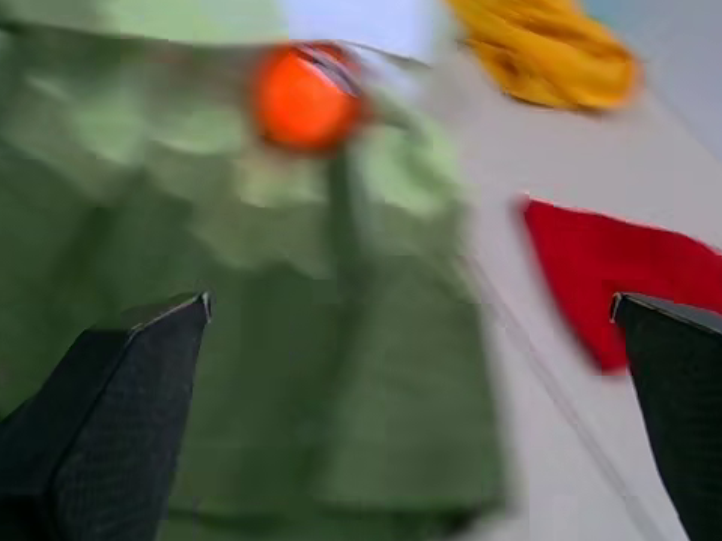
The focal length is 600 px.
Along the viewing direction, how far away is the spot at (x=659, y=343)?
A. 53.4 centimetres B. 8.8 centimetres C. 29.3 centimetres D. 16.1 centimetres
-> B
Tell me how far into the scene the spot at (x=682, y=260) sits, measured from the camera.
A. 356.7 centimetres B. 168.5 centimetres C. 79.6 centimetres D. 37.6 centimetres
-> D
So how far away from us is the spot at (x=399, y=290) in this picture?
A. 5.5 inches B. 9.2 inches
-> B
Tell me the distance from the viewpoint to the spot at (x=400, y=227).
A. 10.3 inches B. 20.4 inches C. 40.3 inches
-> A
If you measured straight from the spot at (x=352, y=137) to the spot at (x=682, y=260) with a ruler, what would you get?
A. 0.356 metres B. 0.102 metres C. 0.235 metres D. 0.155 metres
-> C
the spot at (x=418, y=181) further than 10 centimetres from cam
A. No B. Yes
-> B
